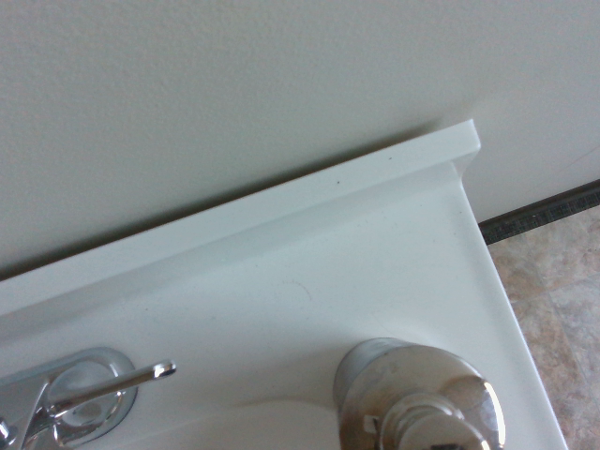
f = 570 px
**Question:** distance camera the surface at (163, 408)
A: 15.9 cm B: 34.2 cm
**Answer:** B: 34.2 cm

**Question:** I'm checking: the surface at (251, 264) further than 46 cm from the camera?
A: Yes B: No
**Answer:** B: No

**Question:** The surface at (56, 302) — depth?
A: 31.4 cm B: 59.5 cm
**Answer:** A: 31.4 cm

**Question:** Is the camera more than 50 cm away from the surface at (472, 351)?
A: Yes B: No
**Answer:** B: No

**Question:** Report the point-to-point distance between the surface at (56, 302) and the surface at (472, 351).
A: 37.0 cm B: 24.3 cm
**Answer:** B: 24.3 cm

